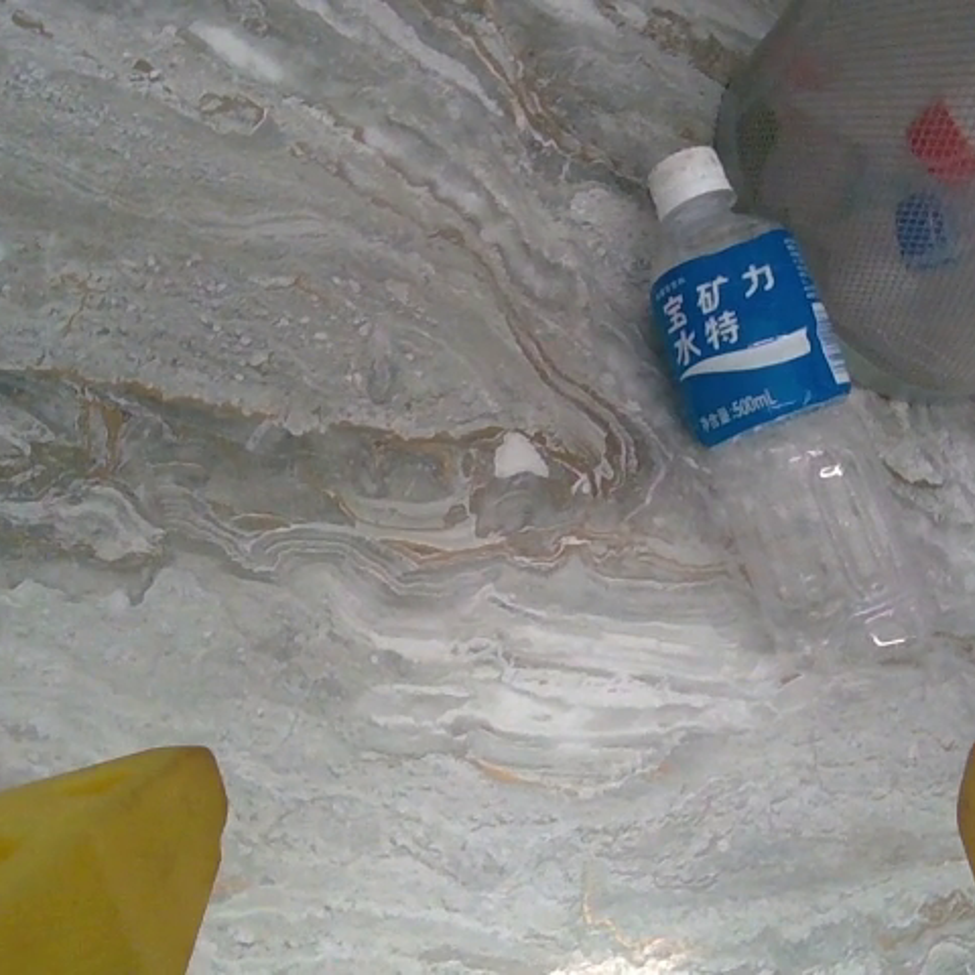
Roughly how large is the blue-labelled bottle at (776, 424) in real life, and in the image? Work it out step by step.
True size ≈ 20.1 cm
Endpoints: (685, 150), (851, 647)
Size in the image = sqrt((851 - 685)^2 + (647 - 150)^2) = 524 px
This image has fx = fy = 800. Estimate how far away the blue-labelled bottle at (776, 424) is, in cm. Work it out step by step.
Depth = focal length * true size / size in the image = 800 * 20.1 / 524 = 30.7 cm
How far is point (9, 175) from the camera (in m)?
0.246
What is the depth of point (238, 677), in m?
0.242
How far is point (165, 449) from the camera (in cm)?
24.8
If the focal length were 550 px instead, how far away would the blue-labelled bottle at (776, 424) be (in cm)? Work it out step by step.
Depth = focal length * true size / size in the image = 550 * 20.1 / 524 = 21.1 cm
